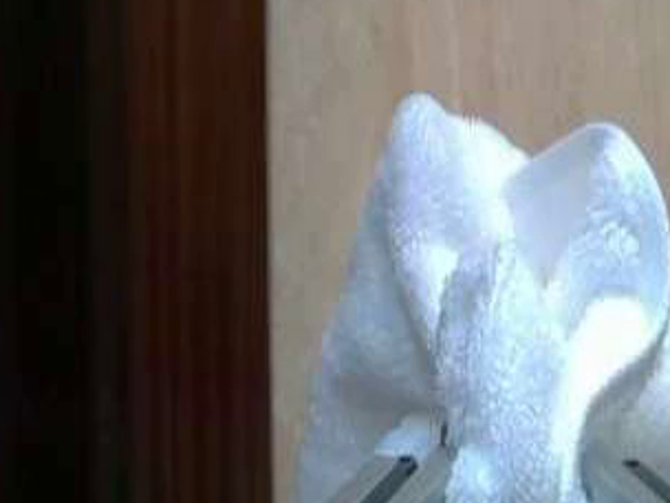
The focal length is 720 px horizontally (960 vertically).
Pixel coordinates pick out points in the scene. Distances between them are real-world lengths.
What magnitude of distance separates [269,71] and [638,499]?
0.282 m

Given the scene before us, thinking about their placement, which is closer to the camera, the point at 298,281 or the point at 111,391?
the point at 111,391

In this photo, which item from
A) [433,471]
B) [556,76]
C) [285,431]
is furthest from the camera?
[556,76]

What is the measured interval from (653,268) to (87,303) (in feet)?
0.858

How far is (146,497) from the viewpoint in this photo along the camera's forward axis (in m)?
0.350

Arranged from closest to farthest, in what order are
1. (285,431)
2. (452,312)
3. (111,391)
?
(452,312)
(111,391)
(285,431)

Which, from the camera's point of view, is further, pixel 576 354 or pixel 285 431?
pixel 285 431

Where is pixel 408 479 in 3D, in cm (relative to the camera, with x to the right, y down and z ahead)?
(1.8, 4.1, 17.4)

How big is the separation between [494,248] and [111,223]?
0.681 feet

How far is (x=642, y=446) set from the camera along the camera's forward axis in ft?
0.648

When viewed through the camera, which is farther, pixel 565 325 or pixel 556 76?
pixel 556 76

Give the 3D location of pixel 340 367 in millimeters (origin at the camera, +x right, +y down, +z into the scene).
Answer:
(3, 28, 243)

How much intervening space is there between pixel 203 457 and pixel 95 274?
0.080 m

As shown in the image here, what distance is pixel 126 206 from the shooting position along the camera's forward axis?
1.131 feet

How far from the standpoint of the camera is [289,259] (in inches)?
15.53

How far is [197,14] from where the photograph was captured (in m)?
0.346

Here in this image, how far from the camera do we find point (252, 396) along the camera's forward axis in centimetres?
36.2

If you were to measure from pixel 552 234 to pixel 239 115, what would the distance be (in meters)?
0.186

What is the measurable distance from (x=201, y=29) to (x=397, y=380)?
180 mm

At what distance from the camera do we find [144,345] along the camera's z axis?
347mm

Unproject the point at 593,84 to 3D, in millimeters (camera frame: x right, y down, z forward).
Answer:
(197, -95, 526)

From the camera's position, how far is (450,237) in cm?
22.7

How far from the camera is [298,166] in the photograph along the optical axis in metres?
0.397
